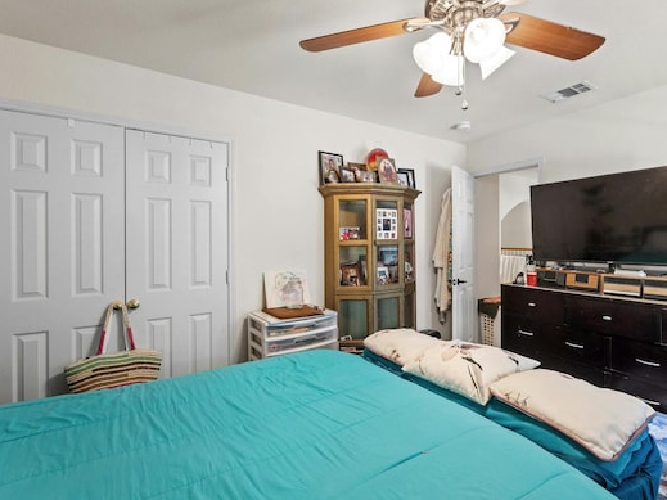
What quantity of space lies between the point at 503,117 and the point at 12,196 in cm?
370

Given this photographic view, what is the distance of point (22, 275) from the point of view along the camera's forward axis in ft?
7.15

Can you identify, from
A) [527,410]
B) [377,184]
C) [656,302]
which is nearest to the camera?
[527,410]

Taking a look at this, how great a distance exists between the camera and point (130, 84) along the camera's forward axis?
240cm

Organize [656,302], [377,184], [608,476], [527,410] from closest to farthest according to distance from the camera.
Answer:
[608,476]
[527,410]
[656,302]
[377,184]

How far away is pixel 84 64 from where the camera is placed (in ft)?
7.45

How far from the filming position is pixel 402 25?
4.50 ft

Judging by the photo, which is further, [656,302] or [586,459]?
[656,302]

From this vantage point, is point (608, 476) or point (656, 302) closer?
point (608, 476)

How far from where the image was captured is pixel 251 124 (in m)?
2.81

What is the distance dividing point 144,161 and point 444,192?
2.87 meters

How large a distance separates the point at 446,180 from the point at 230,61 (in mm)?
2544

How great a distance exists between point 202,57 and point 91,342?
6.36ft

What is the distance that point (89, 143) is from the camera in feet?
7.55

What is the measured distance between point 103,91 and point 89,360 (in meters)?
1.67

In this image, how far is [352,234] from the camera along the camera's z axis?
3.11m

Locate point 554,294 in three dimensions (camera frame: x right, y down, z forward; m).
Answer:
(1.80, 0.36, 2.73)

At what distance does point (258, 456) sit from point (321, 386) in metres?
0.49

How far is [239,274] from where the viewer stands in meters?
2.80

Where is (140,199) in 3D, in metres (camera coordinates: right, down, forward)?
(-1.29, -0.34, 2.45)

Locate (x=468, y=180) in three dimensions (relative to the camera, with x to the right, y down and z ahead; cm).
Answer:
(150, -77, 376)

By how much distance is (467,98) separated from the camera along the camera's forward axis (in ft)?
9.14
